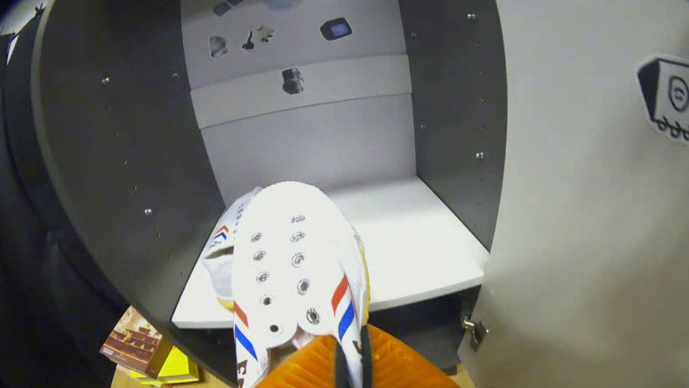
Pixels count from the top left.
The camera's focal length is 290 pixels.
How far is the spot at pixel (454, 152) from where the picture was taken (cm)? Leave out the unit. 33.5
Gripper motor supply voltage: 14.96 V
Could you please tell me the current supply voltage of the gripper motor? The gripper motor supply voltage is 14.96 V.
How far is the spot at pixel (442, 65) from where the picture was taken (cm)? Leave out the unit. 30.1
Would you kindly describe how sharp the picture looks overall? Somewhat soft and slightly blurry.
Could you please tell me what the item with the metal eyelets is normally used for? It is normally worn on the foot for walking or sport.
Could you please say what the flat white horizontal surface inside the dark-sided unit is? It is a shelf.
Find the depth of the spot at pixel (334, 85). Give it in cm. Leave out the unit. 41.8
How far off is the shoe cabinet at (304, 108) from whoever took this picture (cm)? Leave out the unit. 43.3
